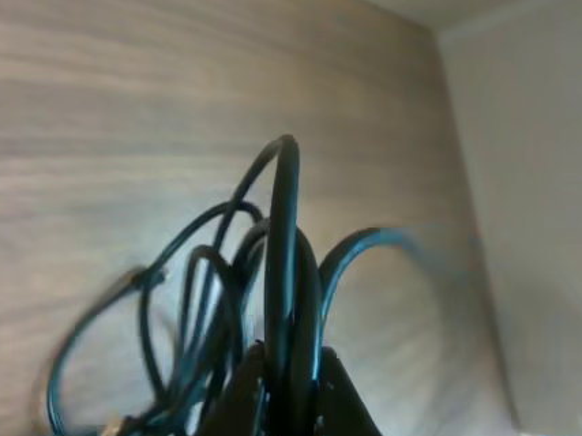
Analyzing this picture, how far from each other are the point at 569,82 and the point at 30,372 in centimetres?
83.6

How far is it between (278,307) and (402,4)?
0.730 m

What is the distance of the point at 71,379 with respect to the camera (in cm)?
28.5

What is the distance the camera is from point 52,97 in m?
0.304

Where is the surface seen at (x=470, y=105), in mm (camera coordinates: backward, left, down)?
(-831, -342, -214)

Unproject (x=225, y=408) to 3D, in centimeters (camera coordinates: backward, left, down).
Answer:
(-6.6, 1.0, 2.8)

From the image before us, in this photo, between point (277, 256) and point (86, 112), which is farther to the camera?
point (86, 112)

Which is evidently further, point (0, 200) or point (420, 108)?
point (420, 108)

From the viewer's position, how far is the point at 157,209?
0.351 meters

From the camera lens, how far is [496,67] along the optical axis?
79.4cm

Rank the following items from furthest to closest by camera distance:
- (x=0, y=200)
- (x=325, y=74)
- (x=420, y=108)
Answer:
(x=420, y=108)
(x=325, y=74)
(x=0, y=200)

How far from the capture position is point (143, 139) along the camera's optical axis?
0.351 metres

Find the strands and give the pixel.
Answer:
[292,239]

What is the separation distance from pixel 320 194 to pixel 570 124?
19.98 inches

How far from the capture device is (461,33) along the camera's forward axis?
0.822 metres

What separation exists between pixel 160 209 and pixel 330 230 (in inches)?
8.56

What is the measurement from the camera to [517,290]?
0.818m

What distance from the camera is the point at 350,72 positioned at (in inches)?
23.52
